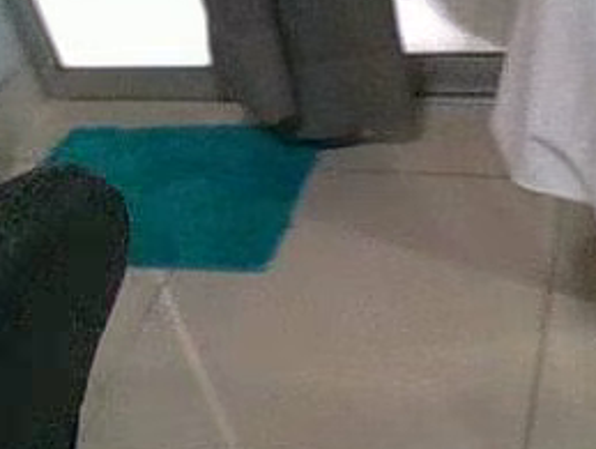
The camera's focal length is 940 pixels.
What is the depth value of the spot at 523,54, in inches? 23 inches
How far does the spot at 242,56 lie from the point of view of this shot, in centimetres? 131 centimetres
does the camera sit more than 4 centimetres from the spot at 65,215 yes
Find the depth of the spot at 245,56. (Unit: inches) 52 inches
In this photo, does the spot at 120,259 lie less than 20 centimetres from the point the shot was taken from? yes
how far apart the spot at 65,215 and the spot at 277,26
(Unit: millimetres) 1239 millimetres
